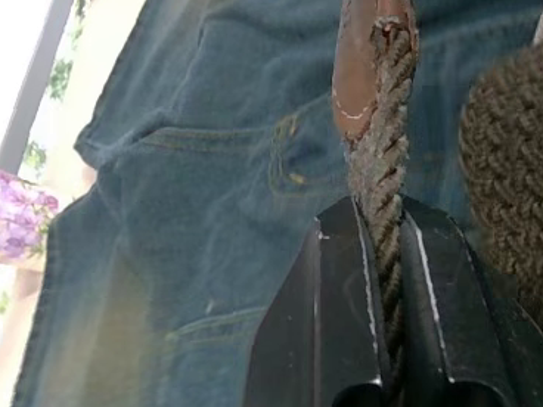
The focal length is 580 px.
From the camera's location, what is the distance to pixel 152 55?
1.386 ft

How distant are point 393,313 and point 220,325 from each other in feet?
0.561

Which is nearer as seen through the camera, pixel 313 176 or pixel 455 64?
pixel 455 64

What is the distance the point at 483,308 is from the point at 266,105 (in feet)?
0.656

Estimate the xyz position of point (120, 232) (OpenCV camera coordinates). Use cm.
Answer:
(-8.4, 1.6, 33.8)

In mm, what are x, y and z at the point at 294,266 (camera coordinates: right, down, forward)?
(3, 8, 75)

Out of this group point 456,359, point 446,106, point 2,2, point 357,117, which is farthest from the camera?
point 2,2

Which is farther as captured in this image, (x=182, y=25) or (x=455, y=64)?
(x=182, y=25)

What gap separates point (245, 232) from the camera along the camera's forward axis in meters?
0.240

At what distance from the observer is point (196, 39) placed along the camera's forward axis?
0.357 metres

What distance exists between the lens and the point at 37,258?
453 mm

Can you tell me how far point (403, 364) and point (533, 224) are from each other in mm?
43

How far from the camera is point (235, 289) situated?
0.235 meters

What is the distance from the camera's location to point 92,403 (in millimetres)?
308

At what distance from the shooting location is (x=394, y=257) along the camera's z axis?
0.248 feet

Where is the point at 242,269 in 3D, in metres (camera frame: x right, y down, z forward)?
(-0.011, 0.026, 0.234)

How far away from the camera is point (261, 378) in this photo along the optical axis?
6.4 centimetres

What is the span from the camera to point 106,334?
320 millimetres

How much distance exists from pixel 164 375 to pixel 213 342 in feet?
0.122

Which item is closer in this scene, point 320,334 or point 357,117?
point 320,334

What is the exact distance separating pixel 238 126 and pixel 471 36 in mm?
128

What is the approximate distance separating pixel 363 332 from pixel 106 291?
0.956 feet

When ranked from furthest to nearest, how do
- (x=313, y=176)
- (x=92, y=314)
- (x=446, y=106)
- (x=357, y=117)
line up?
(x=92, y=314), (x=313, y=176), (x=446, y=106), (x=357, y=117)
